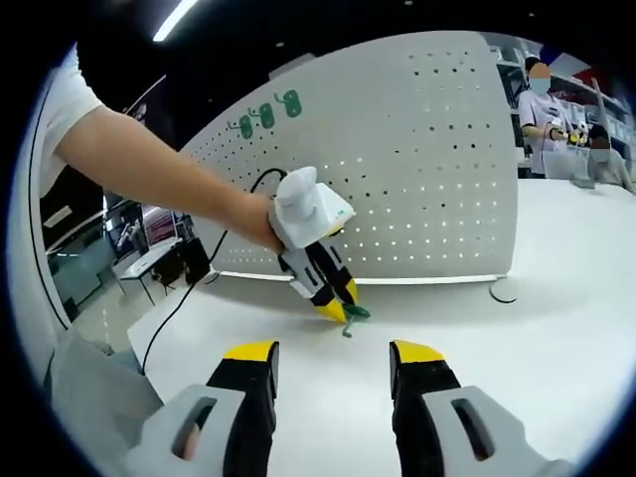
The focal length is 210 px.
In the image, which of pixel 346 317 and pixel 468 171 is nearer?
pixel 468 171

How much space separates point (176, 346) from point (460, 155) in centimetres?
56.7

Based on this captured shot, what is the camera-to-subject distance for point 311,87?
0.238 m

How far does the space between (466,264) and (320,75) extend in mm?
351

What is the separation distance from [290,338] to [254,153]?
1.009ft

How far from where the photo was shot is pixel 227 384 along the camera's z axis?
62mm

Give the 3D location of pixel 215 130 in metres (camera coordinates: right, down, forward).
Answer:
(-0.233, -0.231, 0.333)

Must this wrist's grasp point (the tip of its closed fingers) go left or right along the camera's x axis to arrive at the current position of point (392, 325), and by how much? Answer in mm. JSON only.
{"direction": "right", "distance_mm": 72}

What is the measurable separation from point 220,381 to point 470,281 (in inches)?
13.58

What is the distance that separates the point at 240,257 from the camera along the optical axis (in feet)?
1.564

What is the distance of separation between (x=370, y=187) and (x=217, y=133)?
1.057 feet

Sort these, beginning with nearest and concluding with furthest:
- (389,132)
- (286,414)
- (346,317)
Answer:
(286,414), (389,132), (346,317)

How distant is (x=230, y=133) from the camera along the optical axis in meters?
0.324

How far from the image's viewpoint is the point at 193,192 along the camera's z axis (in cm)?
19.0

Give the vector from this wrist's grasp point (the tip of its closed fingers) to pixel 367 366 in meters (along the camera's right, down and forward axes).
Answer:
(0.031, 0.084, 0.083)

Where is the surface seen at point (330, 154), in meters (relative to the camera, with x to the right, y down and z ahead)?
(0.001, -0.128, 0.279)

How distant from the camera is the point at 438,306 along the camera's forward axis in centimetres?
26.0

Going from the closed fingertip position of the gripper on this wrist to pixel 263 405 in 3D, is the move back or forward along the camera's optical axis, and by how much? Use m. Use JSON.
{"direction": "back", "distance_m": 0.067}

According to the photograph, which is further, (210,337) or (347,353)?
(210,337)

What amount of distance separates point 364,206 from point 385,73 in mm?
194

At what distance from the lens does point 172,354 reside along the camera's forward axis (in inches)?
10.80

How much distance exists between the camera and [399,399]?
61 millimetres

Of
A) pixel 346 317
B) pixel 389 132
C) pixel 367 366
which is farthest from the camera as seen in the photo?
pixel 346 317

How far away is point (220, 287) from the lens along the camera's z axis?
0.487 m

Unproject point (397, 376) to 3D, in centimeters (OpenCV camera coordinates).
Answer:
(2.7, 5.2, 6.9)

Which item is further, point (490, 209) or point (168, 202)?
point (490, 209)

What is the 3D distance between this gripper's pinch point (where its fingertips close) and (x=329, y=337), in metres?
0.158
